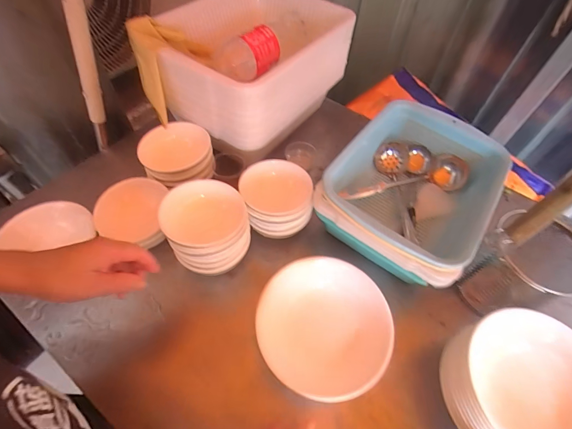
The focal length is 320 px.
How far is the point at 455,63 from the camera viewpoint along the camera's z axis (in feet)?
4.049

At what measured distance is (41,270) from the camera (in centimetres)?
33.4

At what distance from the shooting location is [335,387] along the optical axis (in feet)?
1.386

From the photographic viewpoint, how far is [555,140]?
1.123 meters

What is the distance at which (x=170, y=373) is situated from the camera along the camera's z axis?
48.6 cm

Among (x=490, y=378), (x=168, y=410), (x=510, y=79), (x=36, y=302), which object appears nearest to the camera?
(x=490, y=378)

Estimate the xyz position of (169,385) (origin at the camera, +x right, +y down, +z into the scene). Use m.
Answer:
(-0.169, 0.249, 0.477)

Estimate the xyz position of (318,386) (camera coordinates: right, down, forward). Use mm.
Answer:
(44, 225, 424)

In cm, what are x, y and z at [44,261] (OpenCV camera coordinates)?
(-25.4, 4.9, 34.2)

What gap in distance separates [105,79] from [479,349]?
80.4 centimetres

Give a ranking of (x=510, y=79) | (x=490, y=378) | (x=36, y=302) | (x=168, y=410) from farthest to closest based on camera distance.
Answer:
(x=510, y=79) > (x=36, y=302) > (x=168, y=410) > (x=490, y=378)

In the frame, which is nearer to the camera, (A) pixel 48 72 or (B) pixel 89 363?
(B) pixel 89 363

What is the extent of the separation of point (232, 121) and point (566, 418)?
60.6 centimetres

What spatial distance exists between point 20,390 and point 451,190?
2.205 feet

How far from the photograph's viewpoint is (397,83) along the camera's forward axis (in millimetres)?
1068

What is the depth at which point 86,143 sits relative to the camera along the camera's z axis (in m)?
0.708

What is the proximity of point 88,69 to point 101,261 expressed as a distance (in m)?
0.432

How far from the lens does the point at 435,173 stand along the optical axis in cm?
63.3

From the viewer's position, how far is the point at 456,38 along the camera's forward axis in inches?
45.79

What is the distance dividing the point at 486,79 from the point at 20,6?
142.9 centimetres

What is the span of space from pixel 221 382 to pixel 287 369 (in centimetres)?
11.4

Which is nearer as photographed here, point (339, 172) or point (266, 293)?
point (266, 293)

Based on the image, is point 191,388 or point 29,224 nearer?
point 191,388
